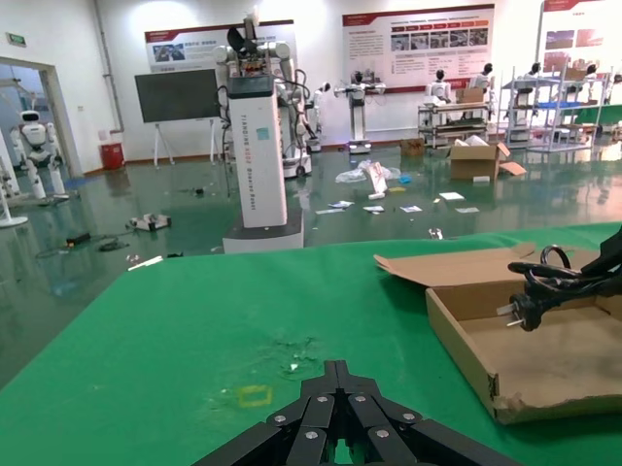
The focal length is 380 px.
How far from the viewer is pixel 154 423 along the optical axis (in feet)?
1.317

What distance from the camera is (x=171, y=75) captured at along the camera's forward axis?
19.607ft

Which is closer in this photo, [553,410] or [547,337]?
[553,410]

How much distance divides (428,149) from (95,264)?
4.809 meters

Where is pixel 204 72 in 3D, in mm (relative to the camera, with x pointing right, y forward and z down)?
(-1622, 5932, -2485)

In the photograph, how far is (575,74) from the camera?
4.957 m

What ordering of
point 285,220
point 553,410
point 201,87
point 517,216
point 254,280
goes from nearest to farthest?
point 553,410, point 254,280, point 285,220, point 517,216, point 201,87

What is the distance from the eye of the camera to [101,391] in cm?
45.6

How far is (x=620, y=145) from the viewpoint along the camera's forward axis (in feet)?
17.355

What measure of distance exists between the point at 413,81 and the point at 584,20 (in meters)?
2.535

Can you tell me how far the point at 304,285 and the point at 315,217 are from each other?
2.759 m

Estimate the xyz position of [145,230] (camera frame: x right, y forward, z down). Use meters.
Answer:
(-1.525, 3.556, -0.005)

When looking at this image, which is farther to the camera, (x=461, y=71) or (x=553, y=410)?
(x=461, y=71)

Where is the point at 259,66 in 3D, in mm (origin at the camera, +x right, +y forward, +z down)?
(-350, 2748, -1192)

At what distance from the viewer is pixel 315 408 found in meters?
0.129

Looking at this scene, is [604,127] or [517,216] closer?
[517,216]

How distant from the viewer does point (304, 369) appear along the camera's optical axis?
1.530 feet

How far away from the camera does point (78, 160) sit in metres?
5.956

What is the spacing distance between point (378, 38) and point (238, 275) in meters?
6.330

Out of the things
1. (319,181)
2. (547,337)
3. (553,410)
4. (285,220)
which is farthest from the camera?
(319,181)

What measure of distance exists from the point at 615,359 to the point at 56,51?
275.36 inches

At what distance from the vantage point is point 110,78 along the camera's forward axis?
6.309 meters

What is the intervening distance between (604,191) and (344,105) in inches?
154.21
